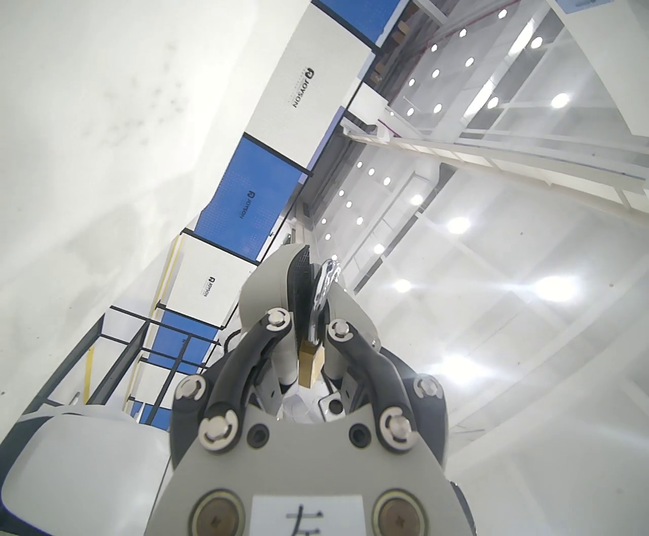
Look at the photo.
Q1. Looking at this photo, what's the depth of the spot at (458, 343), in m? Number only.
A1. 5.30

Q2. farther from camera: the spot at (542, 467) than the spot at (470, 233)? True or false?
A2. false

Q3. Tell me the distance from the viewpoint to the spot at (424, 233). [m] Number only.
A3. 7.26

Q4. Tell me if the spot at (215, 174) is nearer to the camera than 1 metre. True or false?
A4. true

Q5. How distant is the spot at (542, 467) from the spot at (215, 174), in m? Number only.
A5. 5.79

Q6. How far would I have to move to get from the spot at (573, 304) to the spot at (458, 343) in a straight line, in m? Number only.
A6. 2.23

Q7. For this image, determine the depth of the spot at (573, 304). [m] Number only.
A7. 3.63

